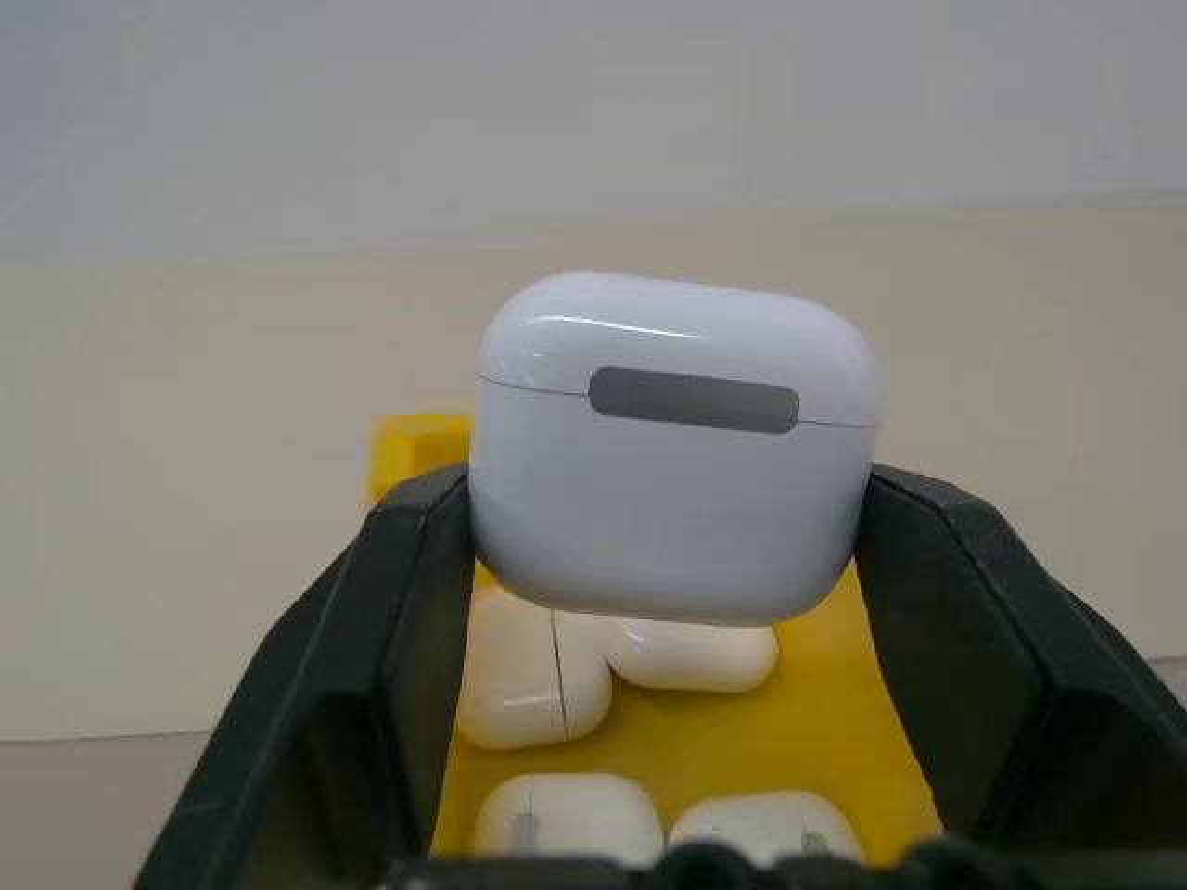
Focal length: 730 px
What would you say the width of the white case at 674,444 is? In cm, please. A rough figure will do. Digits only. 5
From this vantage point, how far off is the white case at 674,444? In cm, please. A rough figure will do. Digits only. 8
